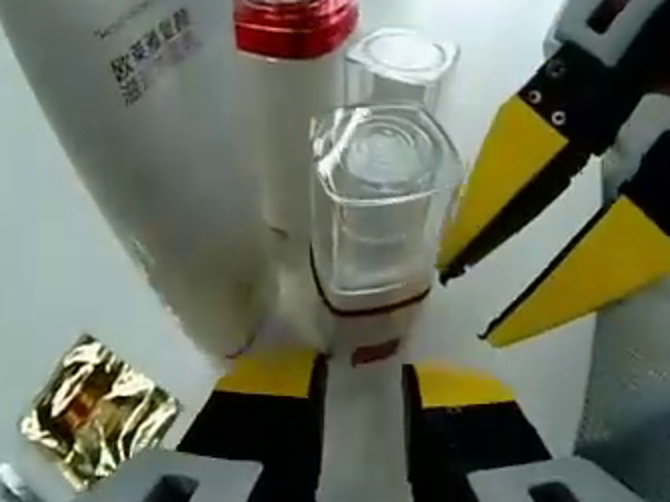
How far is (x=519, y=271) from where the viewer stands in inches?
8.06

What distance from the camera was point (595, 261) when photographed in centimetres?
7.9

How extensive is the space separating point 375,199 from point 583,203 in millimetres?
208

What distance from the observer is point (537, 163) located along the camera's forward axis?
90 millimetres

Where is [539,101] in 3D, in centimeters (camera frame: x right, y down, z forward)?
(5.0, -3.6, 9.1)

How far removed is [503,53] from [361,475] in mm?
366

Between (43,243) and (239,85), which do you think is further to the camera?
(43,243)

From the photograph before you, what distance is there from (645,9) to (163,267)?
0.457ft

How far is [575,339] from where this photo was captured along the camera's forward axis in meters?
0.18

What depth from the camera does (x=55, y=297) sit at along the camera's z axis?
0.19 meters

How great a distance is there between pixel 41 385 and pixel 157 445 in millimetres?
67

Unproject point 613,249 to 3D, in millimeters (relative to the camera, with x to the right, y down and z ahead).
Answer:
(59, 2, 77)

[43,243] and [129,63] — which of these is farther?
[43,243]

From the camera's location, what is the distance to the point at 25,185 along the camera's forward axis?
0.23m

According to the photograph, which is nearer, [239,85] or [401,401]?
[239,85]

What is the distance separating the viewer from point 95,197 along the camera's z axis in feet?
0.24

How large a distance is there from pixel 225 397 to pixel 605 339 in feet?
0.59

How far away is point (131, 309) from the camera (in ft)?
0.62

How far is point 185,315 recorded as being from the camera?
11.9 cm

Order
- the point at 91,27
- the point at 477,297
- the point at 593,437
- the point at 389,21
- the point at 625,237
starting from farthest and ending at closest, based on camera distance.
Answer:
1. the point at 389,21
2. the point at 477,297
3. the point at 593,437
4. the point at 625,237
5. the point at 91,27

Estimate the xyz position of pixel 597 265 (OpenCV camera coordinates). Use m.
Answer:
(0.055, 0.005, 0.079)

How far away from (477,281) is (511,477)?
152 millimetres

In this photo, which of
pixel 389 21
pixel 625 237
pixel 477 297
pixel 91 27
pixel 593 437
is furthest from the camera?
pixel 389 21
